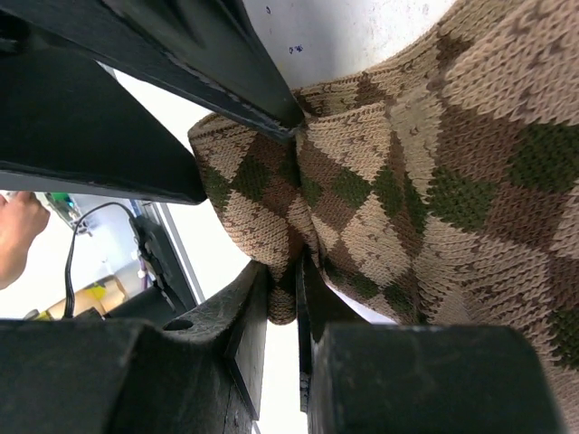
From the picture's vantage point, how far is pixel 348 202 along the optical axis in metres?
0.111

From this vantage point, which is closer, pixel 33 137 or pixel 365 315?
pixel 33 137

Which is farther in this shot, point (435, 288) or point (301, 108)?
point (301, 108)

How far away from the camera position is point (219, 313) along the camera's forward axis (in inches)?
3.26

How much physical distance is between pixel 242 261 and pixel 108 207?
0.327 metres

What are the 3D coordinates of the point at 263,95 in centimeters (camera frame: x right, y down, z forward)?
(-0.8, -3.0, 9.0)

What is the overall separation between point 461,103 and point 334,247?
0.238 ft

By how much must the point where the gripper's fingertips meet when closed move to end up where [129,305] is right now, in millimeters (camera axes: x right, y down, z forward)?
(-154, 67, 187)

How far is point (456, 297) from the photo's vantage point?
8.8 cm

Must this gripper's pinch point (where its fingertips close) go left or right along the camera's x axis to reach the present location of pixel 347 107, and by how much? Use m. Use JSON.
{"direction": "right", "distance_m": 0.020}

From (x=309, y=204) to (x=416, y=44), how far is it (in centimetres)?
5.9

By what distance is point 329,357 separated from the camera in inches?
1.40

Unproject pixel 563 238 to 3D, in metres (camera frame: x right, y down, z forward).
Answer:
(0.052, 0.004, 0.069)

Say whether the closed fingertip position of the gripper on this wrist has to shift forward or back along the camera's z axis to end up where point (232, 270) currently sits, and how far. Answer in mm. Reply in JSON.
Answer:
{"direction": "forward", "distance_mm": 95}

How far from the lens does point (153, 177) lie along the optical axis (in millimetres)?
116

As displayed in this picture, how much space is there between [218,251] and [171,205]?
0.062m

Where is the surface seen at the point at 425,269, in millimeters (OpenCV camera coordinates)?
(34, 14, 93)

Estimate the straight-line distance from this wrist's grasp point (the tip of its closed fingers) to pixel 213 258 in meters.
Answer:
0.128

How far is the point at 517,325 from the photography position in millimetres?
81

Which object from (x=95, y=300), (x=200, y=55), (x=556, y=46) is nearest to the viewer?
(x=556, y=46)

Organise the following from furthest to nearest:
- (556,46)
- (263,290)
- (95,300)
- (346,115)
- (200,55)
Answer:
(95,300) > (263,290) > (346,115) > (200,55) > (556,46)

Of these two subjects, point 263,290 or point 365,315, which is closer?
point 263,290

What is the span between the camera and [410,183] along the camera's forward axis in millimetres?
83

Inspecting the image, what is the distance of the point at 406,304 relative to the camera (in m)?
0.113

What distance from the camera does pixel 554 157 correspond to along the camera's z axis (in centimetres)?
6.2

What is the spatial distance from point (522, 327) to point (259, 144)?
8.5 cm

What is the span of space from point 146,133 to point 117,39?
0.060 metres
